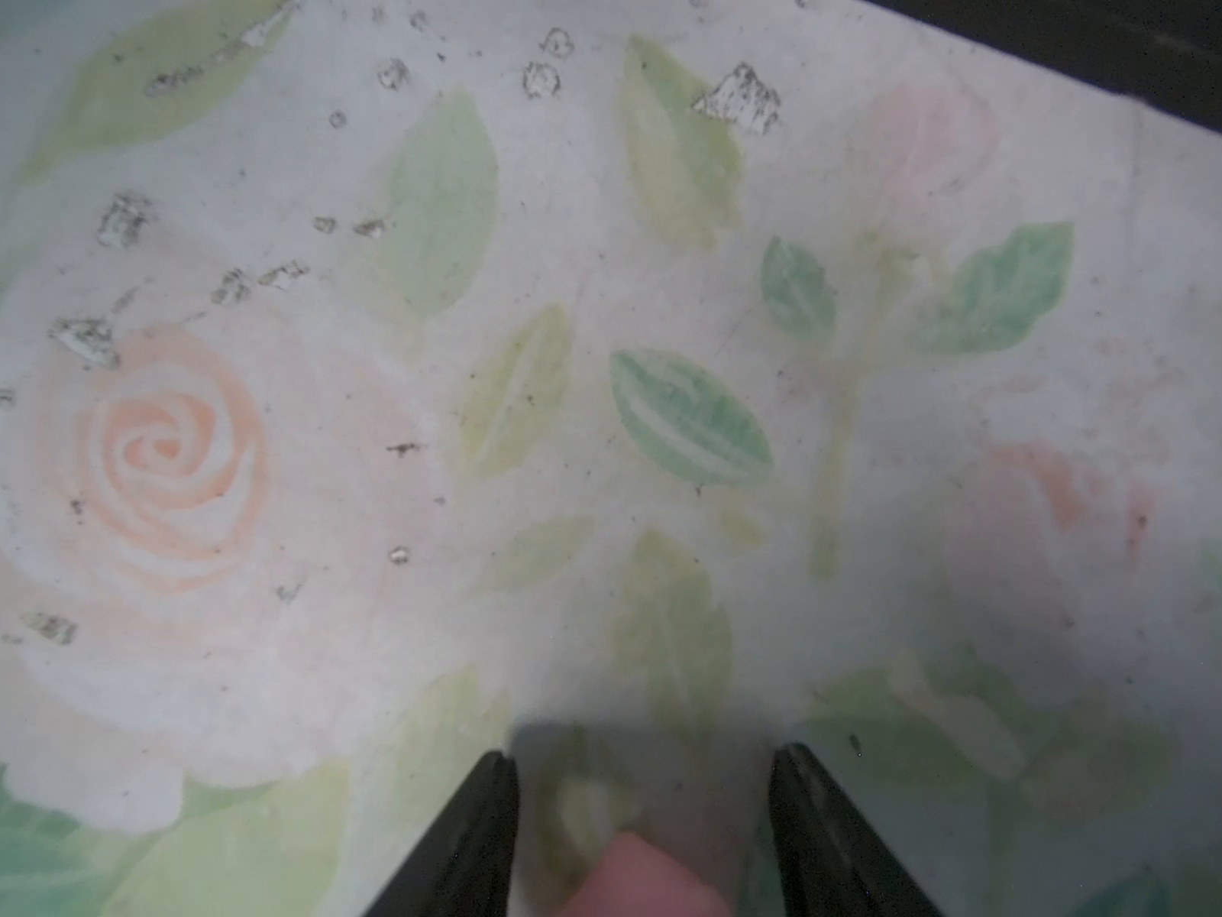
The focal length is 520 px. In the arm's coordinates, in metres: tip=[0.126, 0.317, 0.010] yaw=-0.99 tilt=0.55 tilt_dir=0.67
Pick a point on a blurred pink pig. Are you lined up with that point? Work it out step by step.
Blurred pink pig: at (644, 877)
Spot straight below the gripper: (632, 763)
Gap right in the picture ~ 0.003 m
Gap up in the picture ~ -0.020 m
Picture right, in the arm's axes = (cos(yaw), sin(yaw)) = (cos(-0.99), sin(-0.99)) = (0.549, -0.836)
Picture up, in the arm's axes = (-sin(yaw), cos(yaw)) = (0.836, 0.549)
Move = gap right * picture right + gap up * picture up = 0.003 * (0.549, -0.836) + (-0.020) * (0.836, 0.549) = (-0.015, -0.013) m
Target = tip + move = (0.126, 0.317) + (-0.015, -0.013) = (0.111, 0.304) m
Distance to move = sqrt((-0.015)**2 + (-0.013)**2) = 0.01985 m
Lined up (within 0.02 m)? 0.01985 < 0.02, so yes
